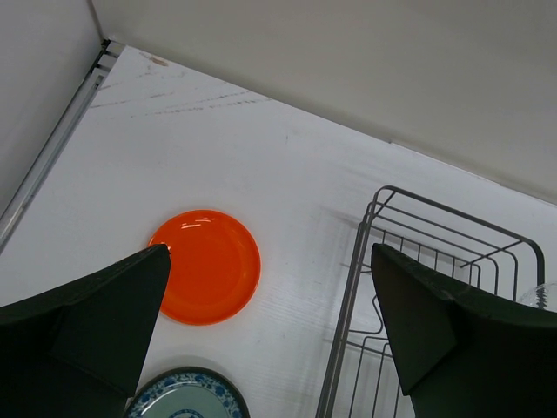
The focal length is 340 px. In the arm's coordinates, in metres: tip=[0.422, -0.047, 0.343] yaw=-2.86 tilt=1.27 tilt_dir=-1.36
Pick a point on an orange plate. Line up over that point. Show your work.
Orange plate: at (215, 265)
Where the gripper would land: (219, 315)
Error right in the image ~ -0.009 m
Error up in the image ~ 0.065 m
Image right, in the arm's axes = (cos(yaw), sin(yaw)) = (cos(-2.86), sin(-2.86)) = (-0.961, -0.278)
Image up, in the arm's axes = (-sin(yaw), cos(yaw)) = (0.278, -0.961)
Move = error right * image right + error up * image up = -0.009 * (-0.961, -0.278) + 0.065 * (0.278, -0.961) = (0.027, -0.060) m
New position = tip + move = (0.422, -0.047) + (0.027, -0.060) = (0.449, -0.107) m
Distance to move = sqrt(0.027**2 + (-0.060)**2) = 0.066 m
Lined up before the move (within 0.02 m)? 0.066 >= 0.02, so no
